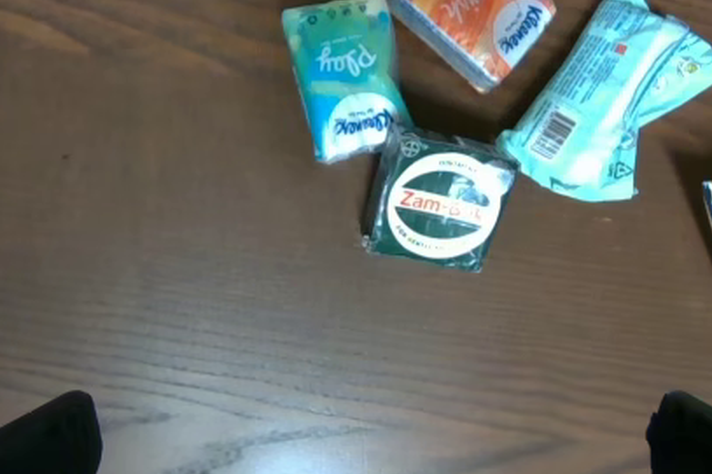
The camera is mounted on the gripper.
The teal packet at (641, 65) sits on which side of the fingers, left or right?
right
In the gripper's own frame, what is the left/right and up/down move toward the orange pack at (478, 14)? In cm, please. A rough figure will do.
right: 5 centimetres and up: 4 centimetres
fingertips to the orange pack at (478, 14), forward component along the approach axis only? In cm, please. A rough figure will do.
23 centimetres
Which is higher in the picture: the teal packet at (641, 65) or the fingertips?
the teal packet at (641, 65)
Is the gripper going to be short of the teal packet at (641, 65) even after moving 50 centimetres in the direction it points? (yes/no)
no
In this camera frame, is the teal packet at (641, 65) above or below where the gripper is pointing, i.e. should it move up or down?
up
